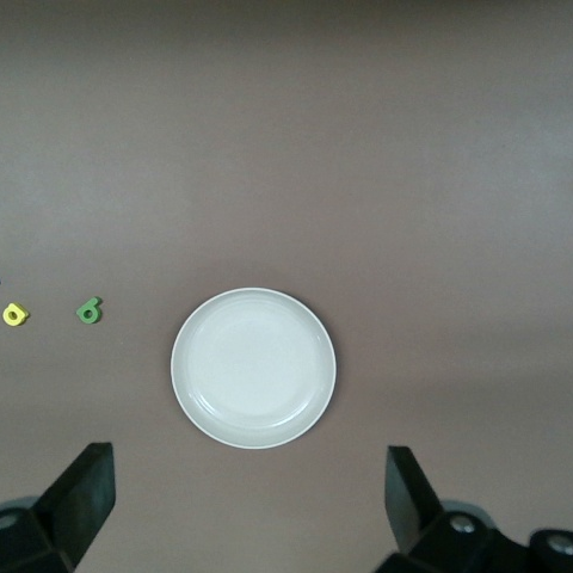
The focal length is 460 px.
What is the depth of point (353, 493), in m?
0.588
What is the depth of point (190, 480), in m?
0.594
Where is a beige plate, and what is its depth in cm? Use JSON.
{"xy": [253, 369], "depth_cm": 57.4}
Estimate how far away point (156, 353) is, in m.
0.579
